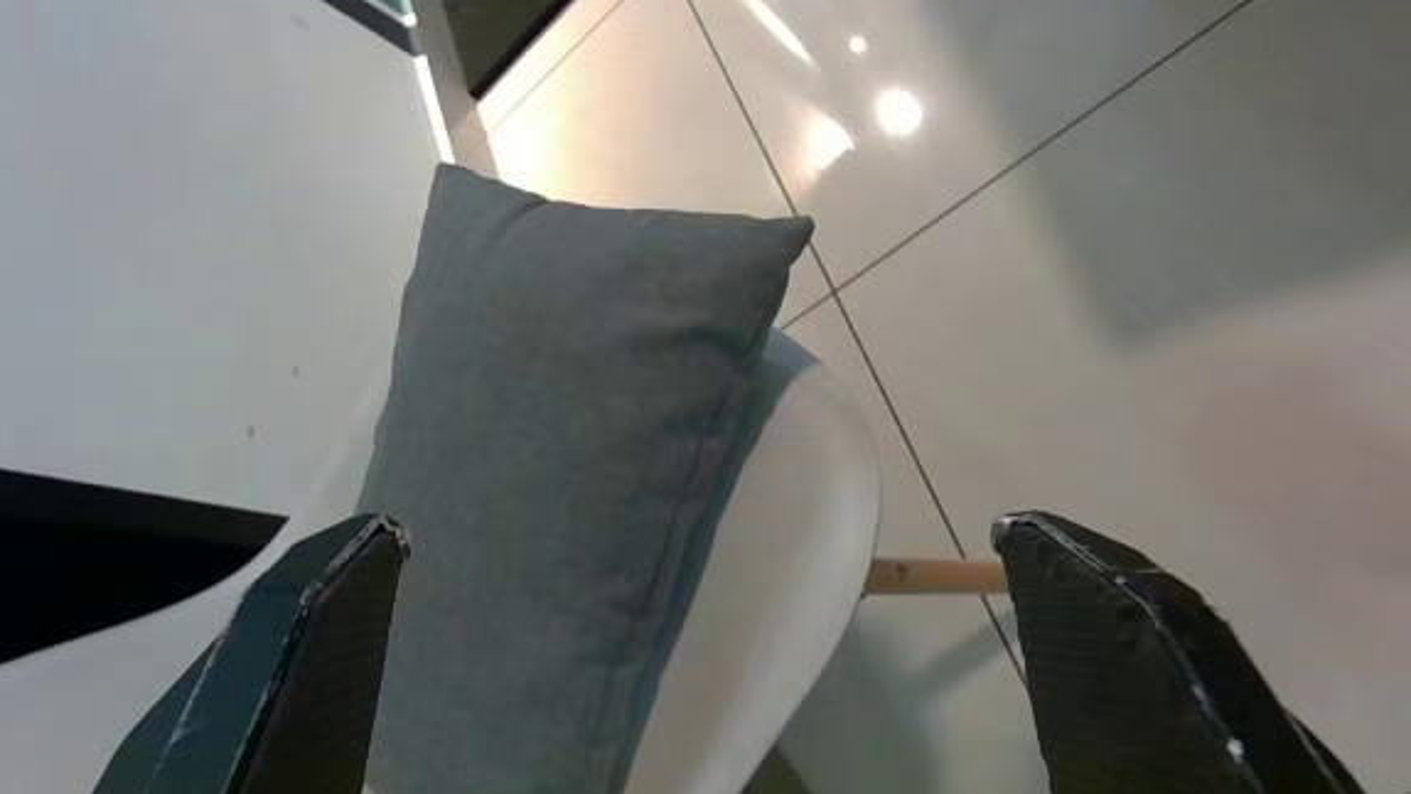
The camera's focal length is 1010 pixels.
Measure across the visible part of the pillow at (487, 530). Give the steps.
Physical size ≈ 20.4 cm
Endpoints: (364, 489), (684, 595)
Size in pixels = √((684 − 364)² + (595 − 489)²) = 337 px
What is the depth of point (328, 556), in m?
0.093
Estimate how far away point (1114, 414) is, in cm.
84.1
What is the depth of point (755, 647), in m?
0.542
